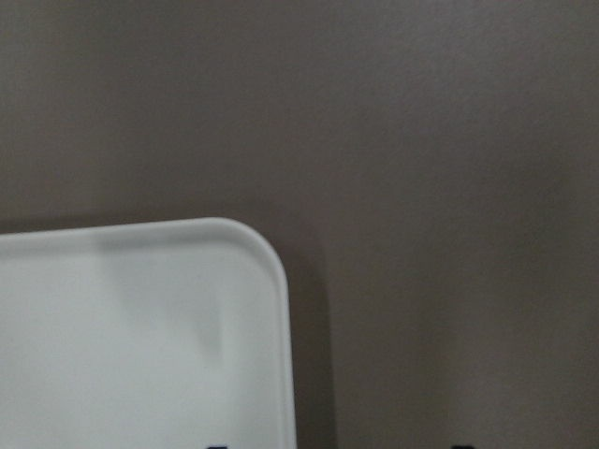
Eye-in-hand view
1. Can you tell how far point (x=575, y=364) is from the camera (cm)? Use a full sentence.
The range from the camera to point (x=575, y=364) is 18.5 centimetres.
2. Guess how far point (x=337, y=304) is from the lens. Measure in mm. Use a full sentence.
The distance from the camera to point (x=337, y=304) is 200 millimetres.
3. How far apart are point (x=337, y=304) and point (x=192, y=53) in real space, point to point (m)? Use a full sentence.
The distance of point (x=337, y=304) from point (x=192, y=53) is about 0.140 metres.
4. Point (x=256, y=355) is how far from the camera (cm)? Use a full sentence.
In this image, the depth of point (x=256, y=355) is roughly 20.4 centimetres.
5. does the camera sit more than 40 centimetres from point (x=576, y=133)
nope
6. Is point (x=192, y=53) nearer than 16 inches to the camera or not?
yep
